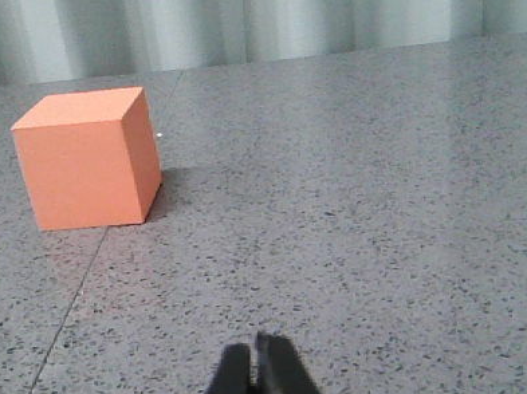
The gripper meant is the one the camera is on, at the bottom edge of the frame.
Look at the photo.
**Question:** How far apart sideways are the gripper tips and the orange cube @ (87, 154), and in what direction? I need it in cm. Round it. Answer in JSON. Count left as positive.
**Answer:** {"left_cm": 9}

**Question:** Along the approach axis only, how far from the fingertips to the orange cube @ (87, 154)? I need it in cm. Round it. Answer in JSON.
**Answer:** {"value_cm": 24}

